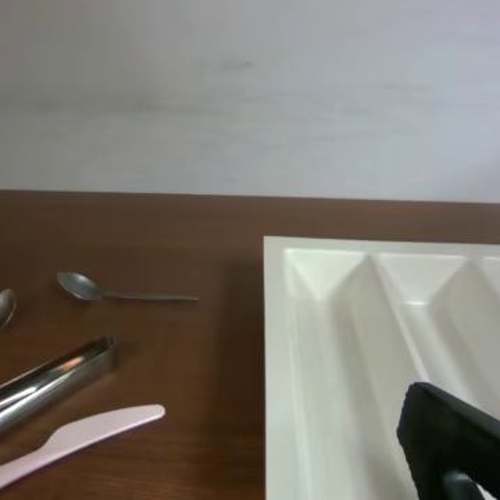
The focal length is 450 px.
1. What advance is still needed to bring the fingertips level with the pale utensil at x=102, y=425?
144 mm
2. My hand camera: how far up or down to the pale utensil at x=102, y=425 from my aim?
down: 161 mm
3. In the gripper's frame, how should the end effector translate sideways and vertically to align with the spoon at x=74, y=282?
left: 110 mm, then down: 140 mm
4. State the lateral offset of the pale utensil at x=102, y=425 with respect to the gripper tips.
left: 59 mm
